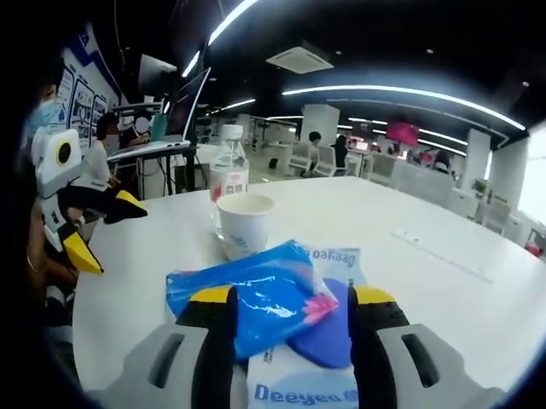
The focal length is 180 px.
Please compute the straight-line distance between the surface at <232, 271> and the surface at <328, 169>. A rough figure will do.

3.1 m

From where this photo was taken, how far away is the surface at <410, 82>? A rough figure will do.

2.3 m

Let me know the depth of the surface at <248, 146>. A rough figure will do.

4.9 m

